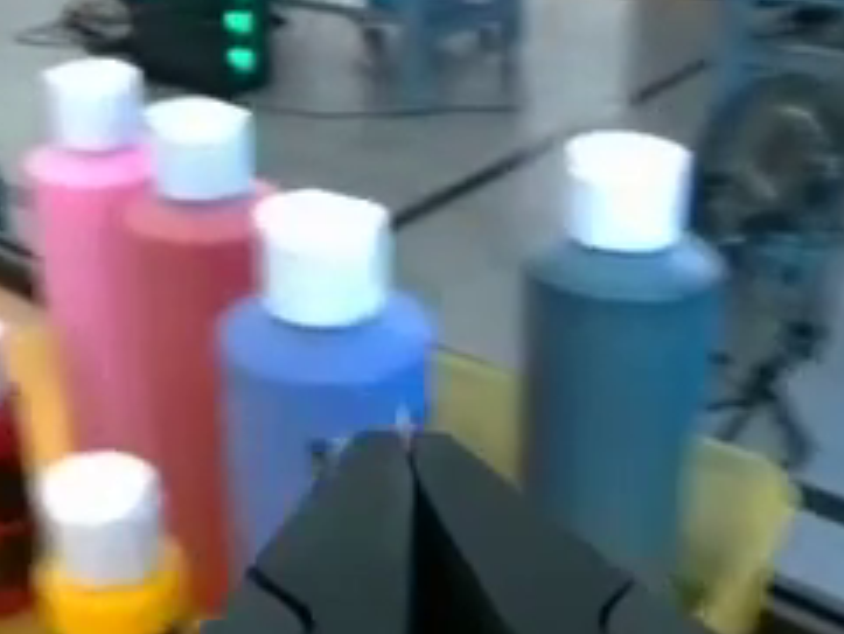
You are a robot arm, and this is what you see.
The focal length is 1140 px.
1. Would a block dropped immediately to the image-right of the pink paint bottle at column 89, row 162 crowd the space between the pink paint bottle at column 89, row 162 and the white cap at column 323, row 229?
yes
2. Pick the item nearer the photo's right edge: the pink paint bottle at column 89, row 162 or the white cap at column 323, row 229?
the white cap
